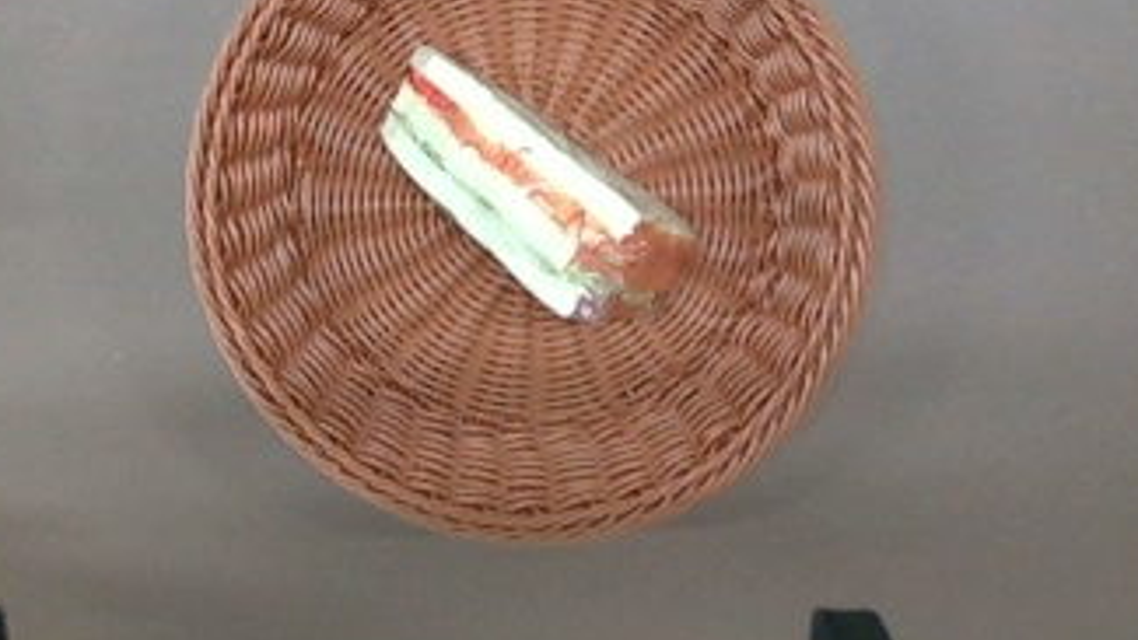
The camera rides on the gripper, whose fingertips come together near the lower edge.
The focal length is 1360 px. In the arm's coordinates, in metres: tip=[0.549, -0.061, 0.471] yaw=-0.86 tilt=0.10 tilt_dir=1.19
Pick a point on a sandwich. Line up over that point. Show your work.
Sandwich: pixel (537, 183)
Going straight down, the gripper lands at: (529, 265)
Offset right in the image ≈ 0.003 m
Offset up in the image ≈ 0.030 m
Image right, in the arm's axes = (cos(yaw), sin(yaw)) = (cos(-0.86), sin(-0.86)) = (0.652, -0.758)
Image up, in the arm's axes = (-sin(yaw), cos(yaw)) = (0.758, 0.652)
Move = offset right · image right + offset up · image up = 0.003 · (0.652, -0.758) + 0.030 · (0.758, 0.652) = (0.025, 0.017) m
Target = tip + move = (0.549, -0.061) + (0.025, 0.017) = (0.574, -0.044) m
Length of the move = √(0.025² + 0.017²) = 0.030 m
Lined up to begin with (within 0.02 m)? 0.030 ≥ 0.02, so no
